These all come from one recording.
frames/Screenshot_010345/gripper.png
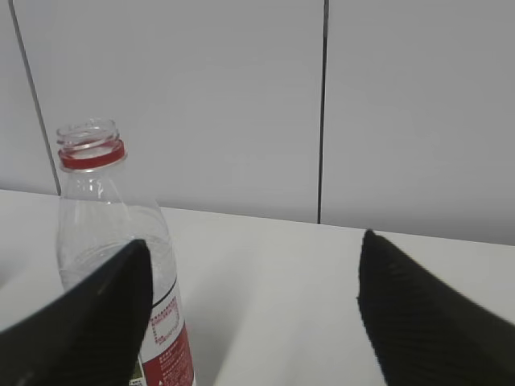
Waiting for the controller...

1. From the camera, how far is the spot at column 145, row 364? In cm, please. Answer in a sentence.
From the lens, the spot at column 145, row 364 is about 23.0 cm away.
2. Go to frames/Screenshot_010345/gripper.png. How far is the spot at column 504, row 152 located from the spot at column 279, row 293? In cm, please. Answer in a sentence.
The straight-line distance between the spot at column 504, row 152 and the spot at column 279, row 293 is 30.5 cm.
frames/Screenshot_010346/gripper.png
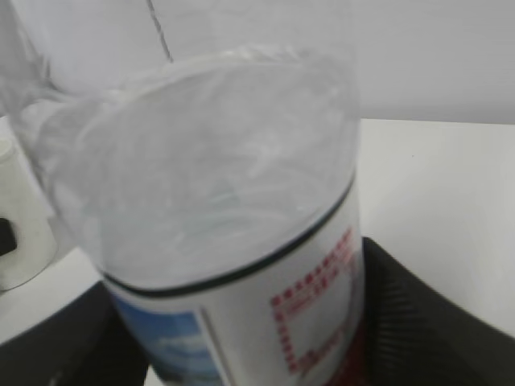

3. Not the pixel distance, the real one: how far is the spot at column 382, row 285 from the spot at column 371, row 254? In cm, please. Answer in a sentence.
The distance of the spot at column 382, row 285 from the spot at column 371, row 254 is about 1.4 cm.
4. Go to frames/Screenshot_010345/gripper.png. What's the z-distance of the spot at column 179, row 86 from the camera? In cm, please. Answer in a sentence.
The z-distance from the camera to the spot at column 179, row 86 is 53.1 cm.
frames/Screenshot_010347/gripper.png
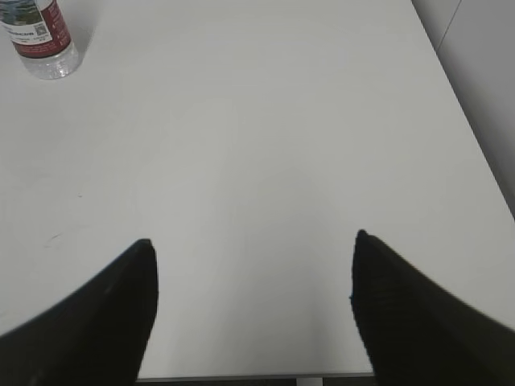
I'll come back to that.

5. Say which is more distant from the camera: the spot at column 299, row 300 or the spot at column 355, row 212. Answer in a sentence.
Of the spot at column 299, row 300 and the spot at column 355, row 212, the one sitting further away is the spot at column 355, row 212.
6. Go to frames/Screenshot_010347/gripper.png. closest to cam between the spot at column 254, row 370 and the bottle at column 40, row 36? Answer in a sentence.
Between the spot at column 254, row 370 and the bottle at column 40, row 36, the one closer to the camera is the spot at column 254, row 370.
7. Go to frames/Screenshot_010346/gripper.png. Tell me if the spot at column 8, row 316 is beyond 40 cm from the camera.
No.
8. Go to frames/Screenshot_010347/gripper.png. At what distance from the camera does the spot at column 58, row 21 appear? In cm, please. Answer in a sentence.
The distance from the camera to the spot at column 58, row 21 comes out to 39.7 cm.
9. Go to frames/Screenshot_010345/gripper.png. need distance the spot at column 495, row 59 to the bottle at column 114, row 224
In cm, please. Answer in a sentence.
The straight-line distance between the spot at column 495, row 59 and the bottle at column 114, row 224 is 41.2 cm.
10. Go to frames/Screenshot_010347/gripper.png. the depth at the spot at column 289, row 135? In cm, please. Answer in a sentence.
The camera depth at the spot at column 289, row 135 is 40.7 cm.
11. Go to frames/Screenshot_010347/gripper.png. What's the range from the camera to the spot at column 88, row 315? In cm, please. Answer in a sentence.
From where the picture was taken, the spot at column 88, row 315 is about 7.9 cm away.
